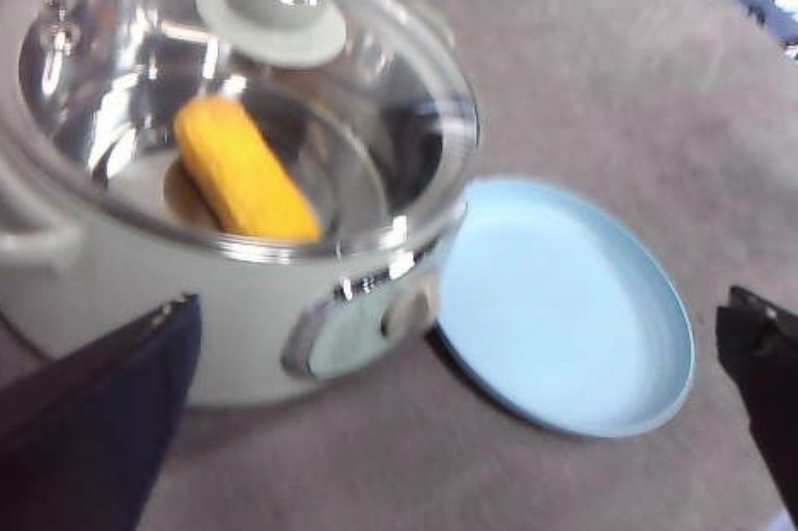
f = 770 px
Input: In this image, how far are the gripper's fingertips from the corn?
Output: 29.8 cm
